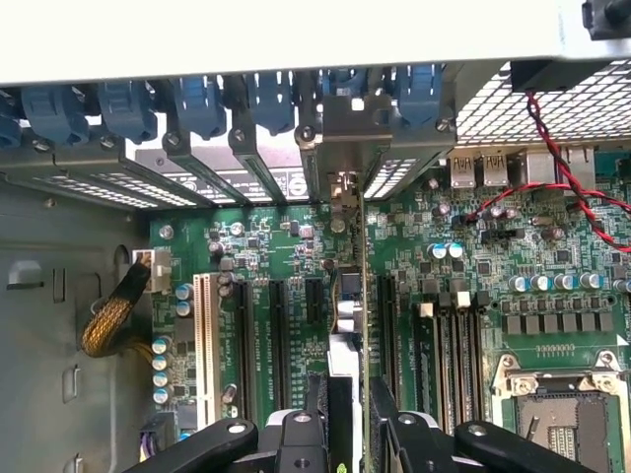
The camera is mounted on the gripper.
Find the depth of the green motherboard near (267,256).
I'd estimate 22.5 centimetres.
Depth estimate for the spot at pixel (471,122), please.
15.9 centimetres, roughly.
Estimate the distance between the camera and the spot at pixel (315,34).
It's about 7.5 centimetres away.
Looking from the camera, how much further away is the spot at pixel (465,138) than the spot at pixel (228,158)?
Approximately 4.3 centimetres.
What's the camera depth reading for the spot at pixel (318,37)?
I'd estimate 7.5 centimetres.
How much distance separates the camera from the spot at pixel (217,167)?
The depth is 14.3 centimetres.
I want to know how far the spot at pixel (176,313) is from the camera.
22.2 centimetres from the camera.
